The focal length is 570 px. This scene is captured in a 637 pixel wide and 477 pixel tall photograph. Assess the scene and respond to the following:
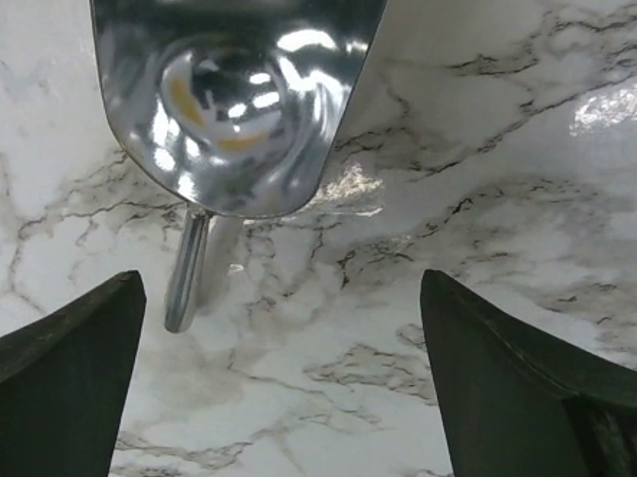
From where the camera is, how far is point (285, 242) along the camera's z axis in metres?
0.189

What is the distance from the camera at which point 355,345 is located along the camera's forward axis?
20.1 cm

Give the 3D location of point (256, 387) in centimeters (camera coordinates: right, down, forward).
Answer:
(-2.4, 5.8, 22.4)

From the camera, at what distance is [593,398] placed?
0.068 metres

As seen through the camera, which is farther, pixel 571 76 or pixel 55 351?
pixel 571 76

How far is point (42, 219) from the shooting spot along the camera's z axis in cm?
21.4

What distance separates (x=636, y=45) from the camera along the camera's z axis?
0.135 m

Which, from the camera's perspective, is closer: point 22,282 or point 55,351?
point 55,351

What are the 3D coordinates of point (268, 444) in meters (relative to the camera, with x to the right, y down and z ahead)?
(-0.021, 0.085, 0.238)

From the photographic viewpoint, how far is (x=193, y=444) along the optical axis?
0.826 feet

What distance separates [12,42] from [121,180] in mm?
58

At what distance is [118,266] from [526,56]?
159mm

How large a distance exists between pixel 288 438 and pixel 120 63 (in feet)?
0.547

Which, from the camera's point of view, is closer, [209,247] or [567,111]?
[567,111]

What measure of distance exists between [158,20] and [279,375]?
0.474ft

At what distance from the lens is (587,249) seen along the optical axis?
16.3 centimetres

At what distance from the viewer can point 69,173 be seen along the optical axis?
20.0 cm

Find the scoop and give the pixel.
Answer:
[240, 19]
